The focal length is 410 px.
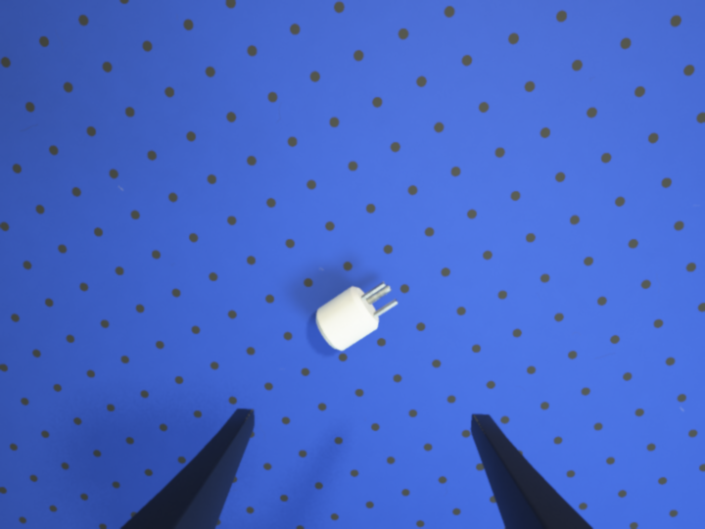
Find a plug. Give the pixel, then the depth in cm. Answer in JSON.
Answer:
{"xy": [352, 315], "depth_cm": 23.0}

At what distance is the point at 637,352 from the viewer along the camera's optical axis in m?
0.260

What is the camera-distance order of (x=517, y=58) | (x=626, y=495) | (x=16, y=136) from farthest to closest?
(x=626, y=495), (x=16, y=136), (x=517, y=58)

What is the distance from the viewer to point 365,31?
230mm

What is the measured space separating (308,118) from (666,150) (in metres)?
0.208

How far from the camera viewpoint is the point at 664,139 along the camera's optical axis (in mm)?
235

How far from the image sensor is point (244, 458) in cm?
28.7

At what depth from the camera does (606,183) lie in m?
0.241

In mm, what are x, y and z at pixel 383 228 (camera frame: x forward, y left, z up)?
(252, -19, 22)

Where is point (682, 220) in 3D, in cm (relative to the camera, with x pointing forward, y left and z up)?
(24.3, -19.7, 2.6)

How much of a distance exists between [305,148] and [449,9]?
11.1 cm

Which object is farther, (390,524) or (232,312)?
(390,524)

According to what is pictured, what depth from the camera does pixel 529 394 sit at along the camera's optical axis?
0.882ft

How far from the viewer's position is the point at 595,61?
0.749 feet

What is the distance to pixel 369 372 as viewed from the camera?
0.271 metres

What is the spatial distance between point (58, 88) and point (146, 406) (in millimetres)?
209

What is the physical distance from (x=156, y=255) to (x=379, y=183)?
149 mm

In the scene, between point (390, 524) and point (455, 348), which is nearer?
point (455, 348)
